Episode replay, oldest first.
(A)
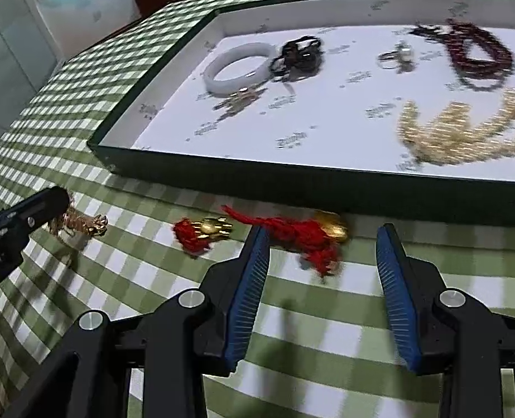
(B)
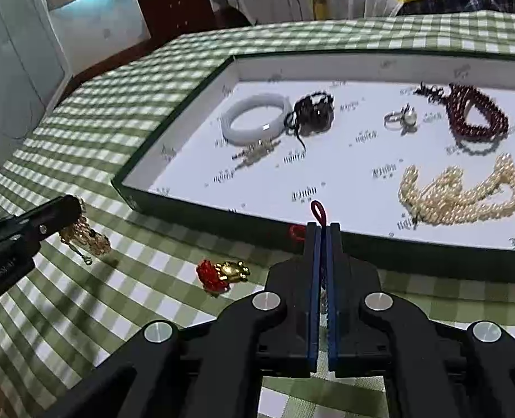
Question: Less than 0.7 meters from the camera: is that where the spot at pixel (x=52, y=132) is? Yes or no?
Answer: Yes

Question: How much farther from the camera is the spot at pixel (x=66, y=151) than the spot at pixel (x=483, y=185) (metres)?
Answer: 0.228

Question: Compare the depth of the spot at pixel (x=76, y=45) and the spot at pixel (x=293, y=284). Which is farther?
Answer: spot at pixel (x=76, y=45)

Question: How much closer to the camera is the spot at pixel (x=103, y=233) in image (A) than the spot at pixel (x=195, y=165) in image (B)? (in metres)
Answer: 0.076

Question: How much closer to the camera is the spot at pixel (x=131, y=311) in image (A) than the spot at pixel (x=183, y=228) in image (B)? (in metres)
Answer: 0.077

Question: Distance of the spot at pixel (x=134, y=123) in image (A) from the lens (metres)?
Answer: 0.271

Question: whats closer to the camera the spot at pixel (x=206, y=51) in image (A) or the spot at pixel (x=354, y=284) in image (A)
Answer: spot at pixel (x=354, y=284) in image (A)

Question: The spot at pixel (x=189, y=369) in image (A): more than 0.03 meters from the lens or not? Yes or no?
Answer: Yes

